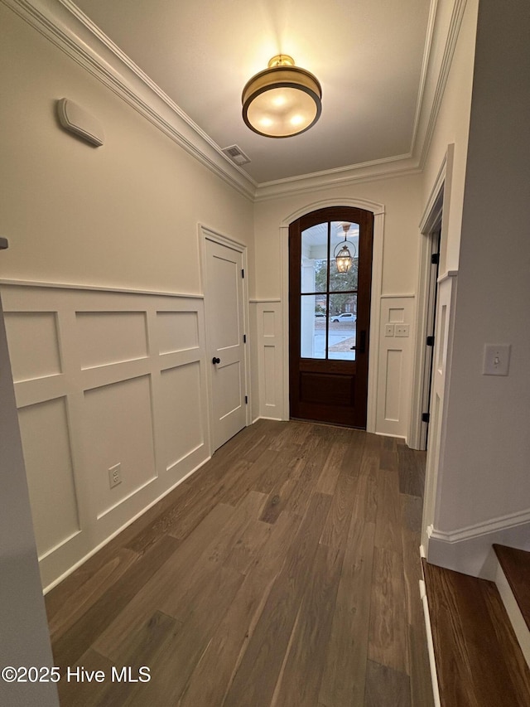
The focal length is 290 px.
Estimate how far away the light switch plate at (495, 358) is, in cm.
118.8
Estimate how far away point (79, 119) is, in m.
1.454
